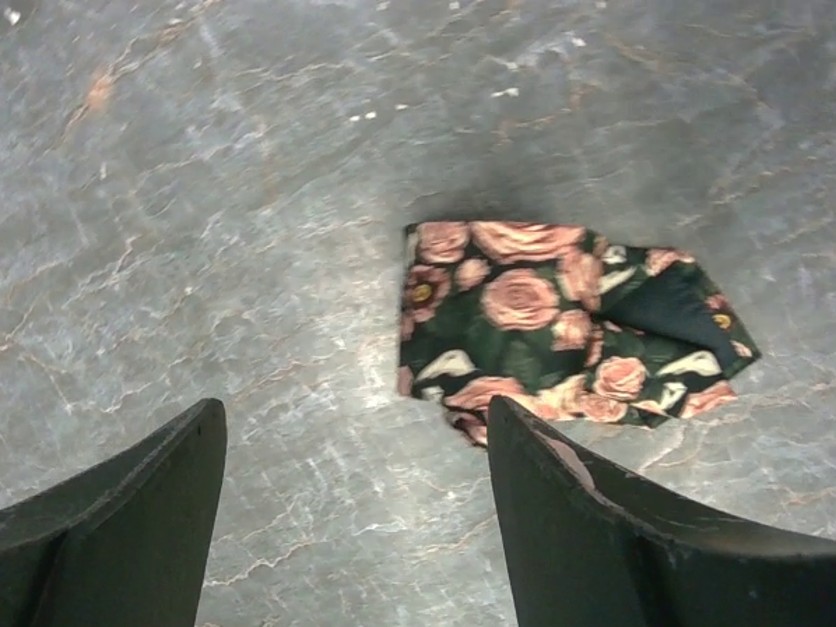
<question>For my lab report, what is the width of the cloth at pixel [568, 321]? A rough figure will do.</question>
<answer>7 cm</answer>
